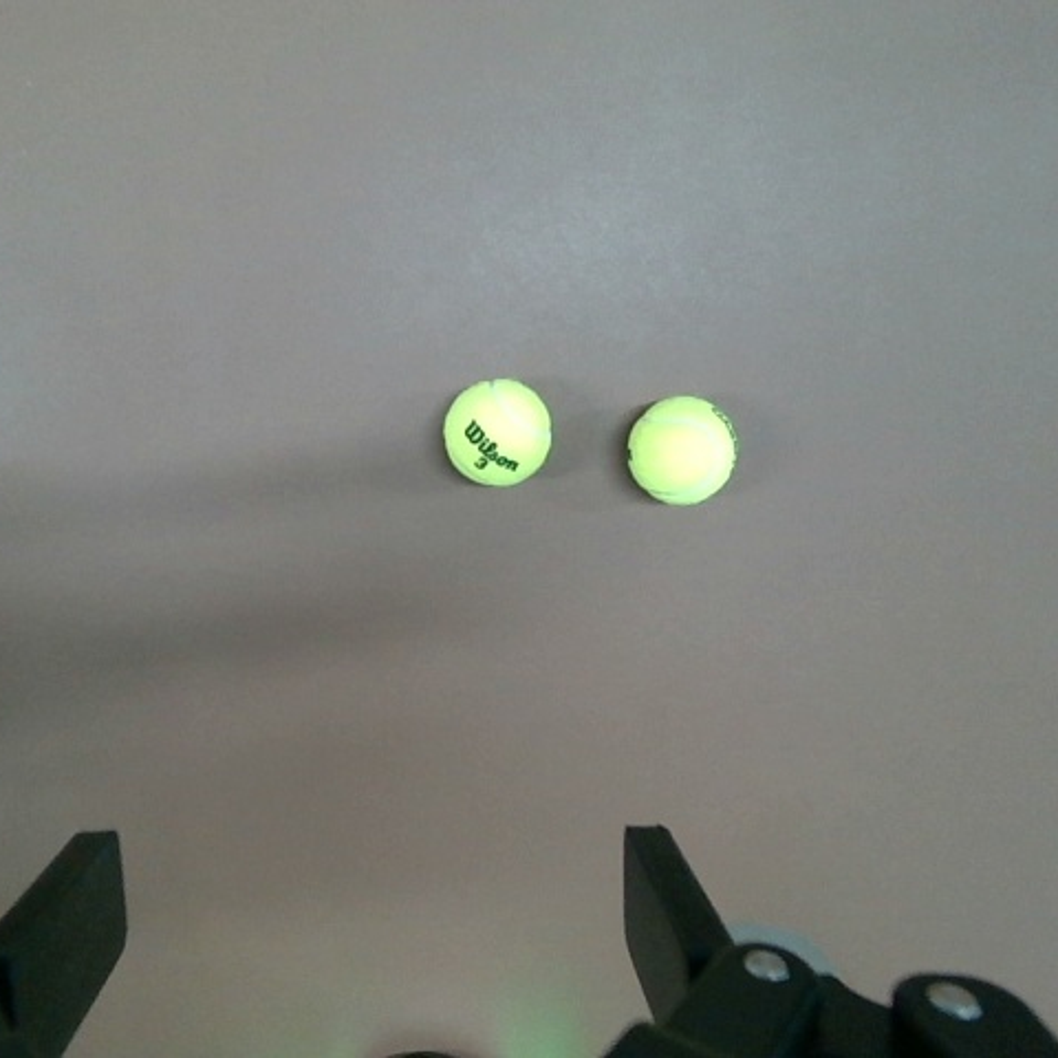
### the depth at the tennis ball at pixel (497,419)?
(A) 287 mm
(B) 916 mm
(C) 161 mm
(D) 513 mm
D

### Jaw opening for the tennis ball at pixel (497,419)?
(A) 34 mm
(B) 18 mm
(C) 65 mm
C

